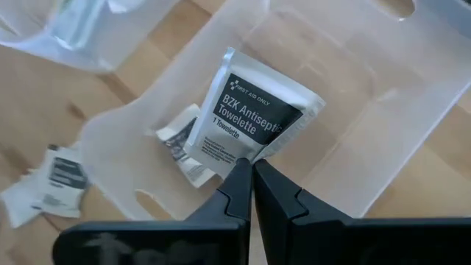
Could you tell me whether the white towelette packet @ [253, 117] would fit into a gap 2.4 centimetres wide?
Nope
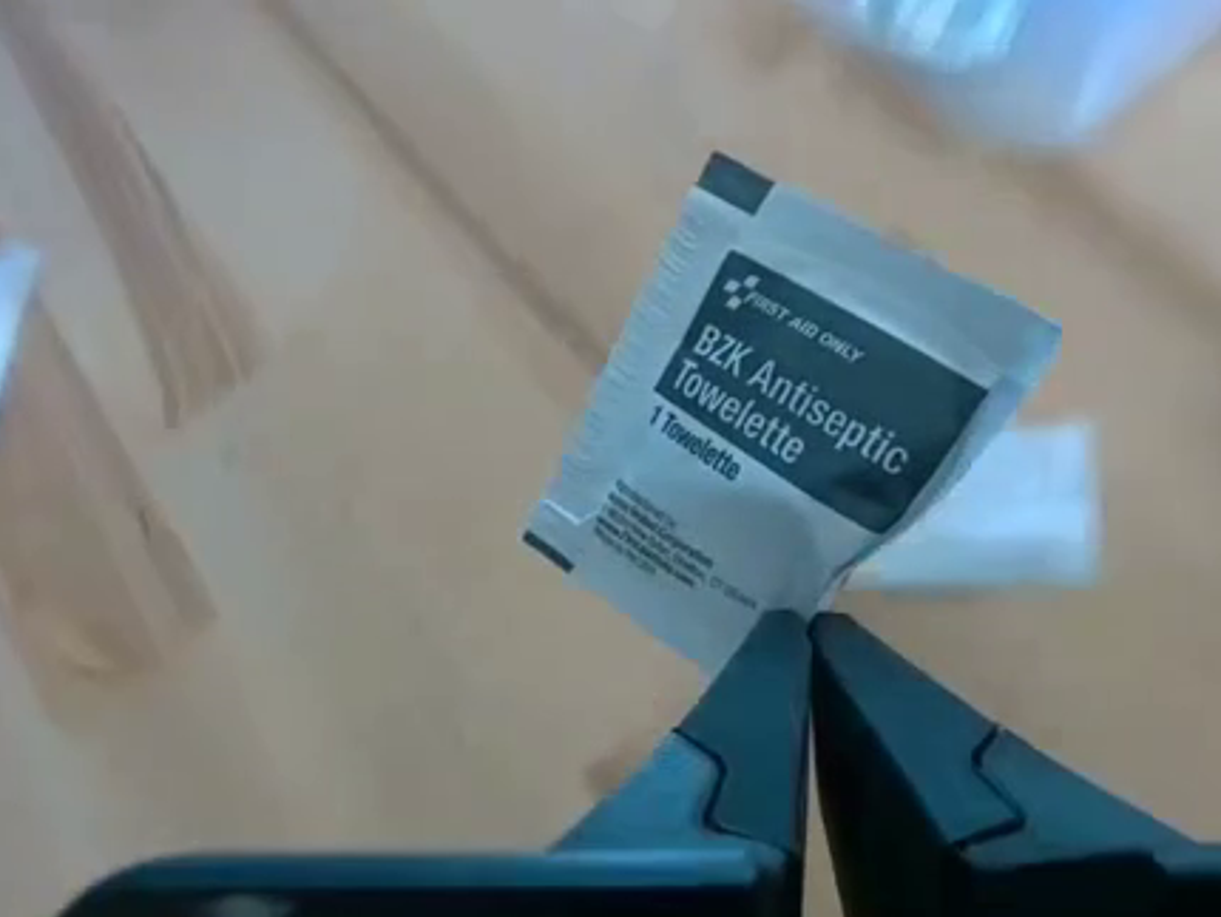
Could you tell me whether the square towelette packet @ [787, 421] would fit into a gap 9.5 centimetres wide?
Yep
